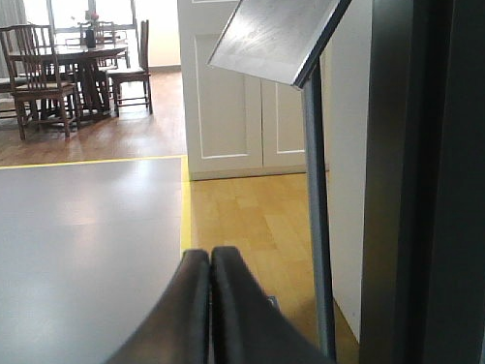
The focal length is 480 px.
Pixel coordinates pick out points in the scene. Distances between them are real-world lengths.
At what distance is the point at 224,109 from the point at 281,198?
0.68m

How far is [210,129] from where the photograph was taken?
9.753 feet

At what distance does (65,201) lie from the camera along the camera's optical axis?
8.784 ft

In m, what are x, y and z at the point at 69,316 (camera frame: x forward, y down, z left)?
(1.645, 0.465, 0.602)

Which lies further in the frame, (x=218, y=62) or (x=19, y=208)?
(x=19, y=208)

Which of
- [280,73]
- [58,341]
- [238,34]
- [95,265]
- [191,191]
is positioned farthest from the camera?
[191,191]

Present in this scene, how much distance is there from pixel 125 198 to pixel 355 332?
1.56 m

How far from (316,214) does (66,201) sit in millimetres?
2293

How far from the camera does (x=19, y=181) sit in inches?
118.95

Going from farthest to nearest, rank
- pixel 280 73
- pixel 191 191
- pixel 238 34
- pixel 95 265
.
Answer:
pixel 191 191, pixel 95 265, pixel 238 34, pixel 280 73

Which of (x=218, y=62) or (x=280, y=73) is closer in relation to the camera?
(x=280, y=73)

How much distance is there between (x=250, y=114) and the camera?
9.624 ft

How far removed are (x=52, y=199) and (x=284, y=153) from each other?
4.677 feet

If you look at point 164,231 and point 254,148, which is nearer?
point 164,231

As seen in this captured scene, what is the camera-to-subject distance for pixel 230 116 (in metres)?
2.95

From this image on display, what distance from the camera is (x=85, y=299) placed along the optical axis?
174.5 cm

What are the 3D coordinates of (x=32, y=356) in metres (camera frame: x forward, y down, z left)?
(1.483, 0.546, 0.657)

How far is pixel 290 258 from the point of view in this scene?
2073 mm

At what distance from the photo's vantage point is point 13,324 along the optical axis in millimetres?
1613

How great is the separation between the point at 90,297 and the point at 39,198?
119.3cm

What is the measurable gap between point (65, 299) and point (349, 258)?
1026mm

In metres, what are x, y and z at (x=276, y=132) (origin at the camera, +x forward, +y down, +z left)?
(2.987, -0.309, -0.208)

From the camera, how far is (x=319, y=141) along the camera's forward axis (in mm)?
679
